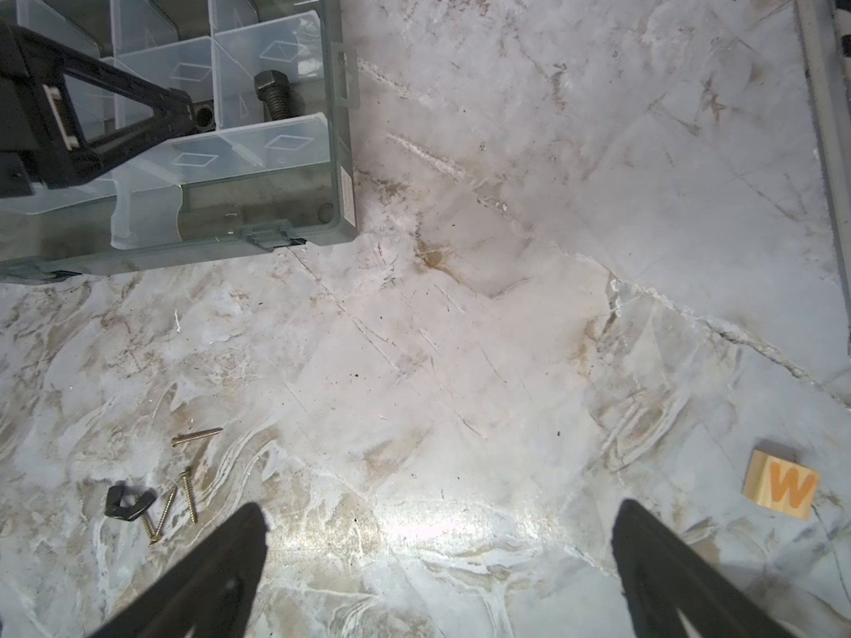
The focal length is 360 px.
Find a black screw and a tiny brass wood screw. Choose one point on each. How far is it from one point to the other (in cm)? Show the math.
Black screw: pixel (272, 81), depth ≈ 26.7 cm
Tiny brass wood screw: pixel (215, 430), depth ≈ 28.4 cm
Gap in the image plane ≈ 25.4 cm
Depth gap = 28.4 − 26.7 = 1.7 cm
Straight-line distance = √(gap in the image plane² + depth gap²) = √(25.4² + 1.7²) = 25.5 cm
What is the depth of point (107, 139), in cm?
20.9
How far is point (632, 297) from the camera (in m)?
0.252
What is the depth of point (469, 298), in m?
0.266
